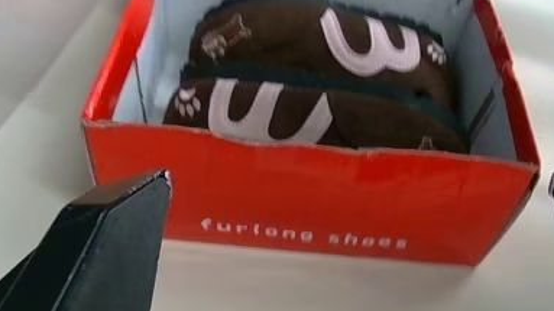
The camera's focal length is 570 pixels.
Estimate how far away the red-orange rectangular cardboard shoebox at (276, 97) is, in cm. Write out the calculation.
True span ≈ 20.5 cm
Endpoints: (92, 89), (526, 108)
Span in pixels = √((526 − 92)² + (108 − 89)²) = 434 px
Distance = focal length × true span / span in pixels = 570 × 20.5 / 434 = 26.9 cm
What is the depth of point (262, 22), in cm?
33.3
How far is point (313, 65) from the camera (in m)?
0.33
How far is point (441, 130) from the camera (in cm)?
28.8
